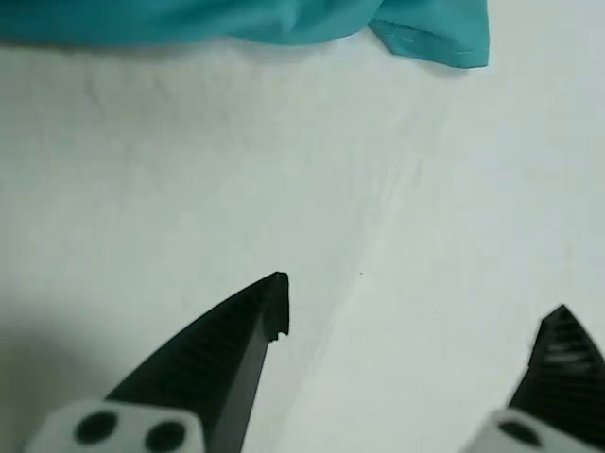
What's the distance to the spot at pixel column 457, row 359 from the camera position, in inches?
The camera is 10.5 in from the spot at pixel column 457, row 359.
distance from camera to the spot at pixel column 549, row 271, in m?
I'd estimate 0.277 m.
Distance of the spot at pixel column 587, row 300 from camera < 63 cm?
yes
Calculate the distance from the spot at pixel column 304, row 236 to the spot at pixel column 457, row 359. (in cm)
I get 12.4 cm.
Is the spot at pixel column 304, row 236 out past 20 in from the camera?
no
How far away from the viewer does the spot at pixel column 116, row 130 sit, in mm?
It's about 216 mm away.
